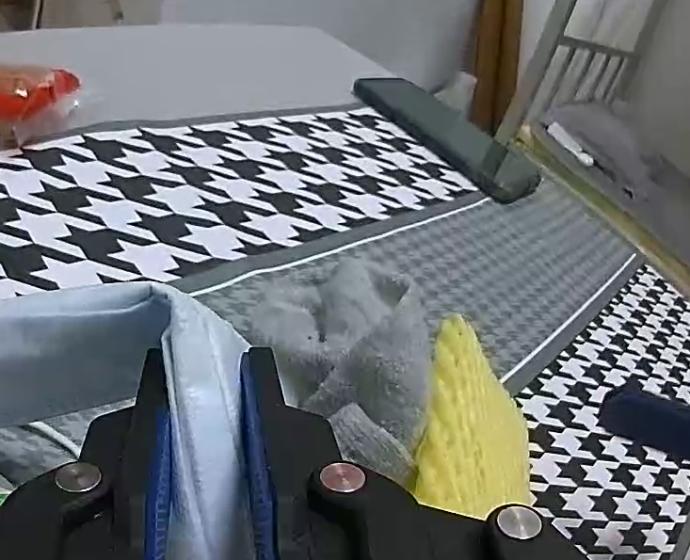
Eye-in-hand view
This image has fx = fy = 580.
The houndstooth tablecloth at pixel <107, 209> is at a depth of 10in.
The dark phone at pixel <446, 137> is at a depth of 17in.
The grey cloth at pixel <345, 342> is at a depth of 7in.
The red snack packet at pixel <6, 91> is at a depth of 10in.
